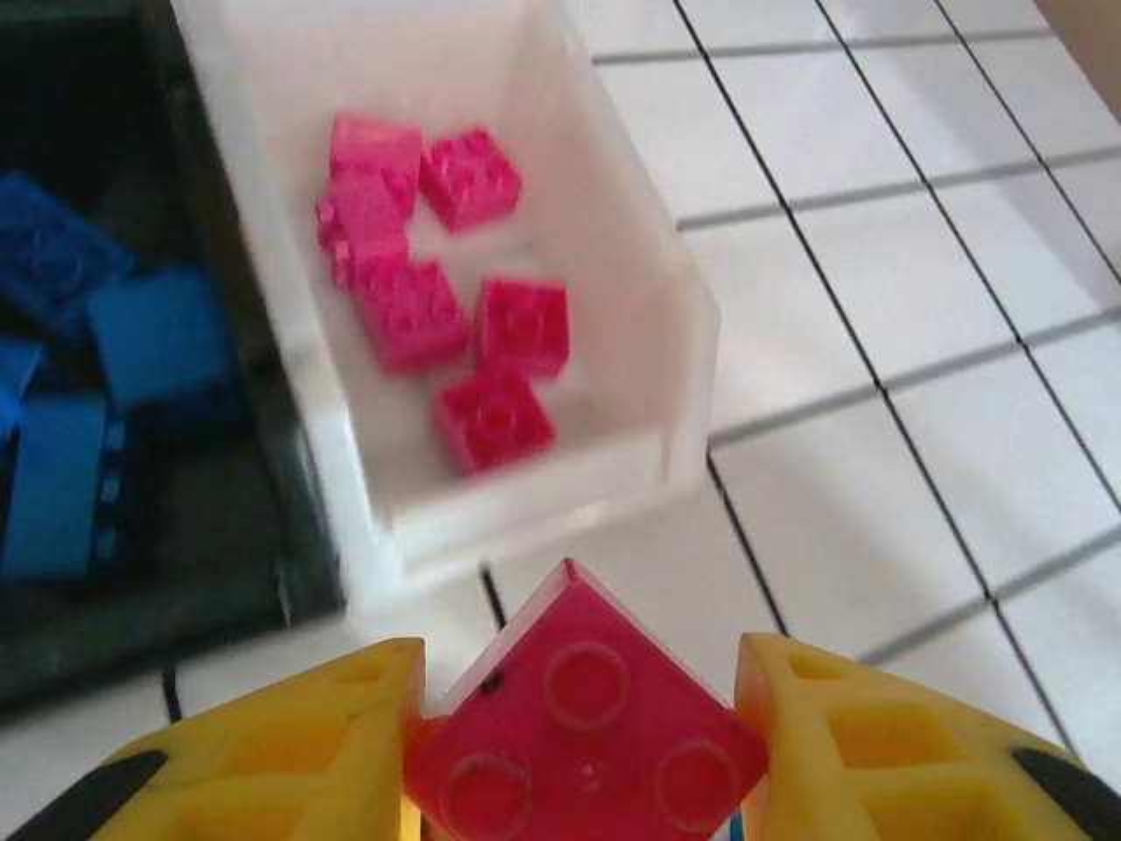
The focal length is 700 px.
Looking at the picture, what's the actual width of the pink lego seen at (468, 183)?

about 3.5 centimetres

gripper aperture needed for the pink brick seen at (410, 310)?

about 3.3 centimetres

What's the range from the camera to the pink lego seen at (468, 183)?

about 26.7 centimetres

